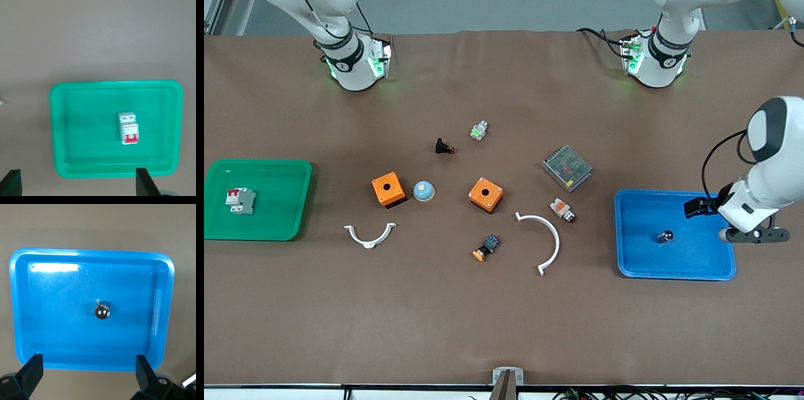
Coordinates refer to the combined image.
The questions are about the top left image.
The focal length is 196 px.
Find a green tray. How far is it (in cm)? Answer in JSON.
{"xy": [80, 166], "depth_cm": 54.9}
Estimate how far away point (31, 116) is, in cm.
52.4
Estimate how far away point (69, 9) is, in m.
0.47
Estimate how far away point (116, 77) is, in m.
0.50
